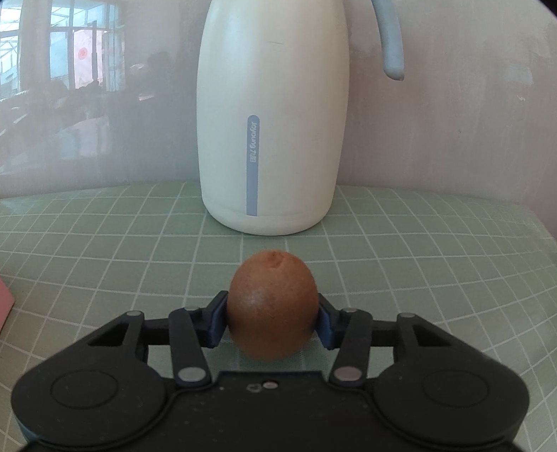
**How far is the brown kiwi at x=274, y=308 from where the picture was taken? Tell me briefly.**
Estimated at 0.096 m.

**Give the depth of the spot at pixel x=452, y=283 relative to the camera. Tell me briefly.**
Its depth is about 0.186 m.

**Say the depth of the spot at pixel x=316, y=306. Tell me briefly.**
Approximately 0.107 m.

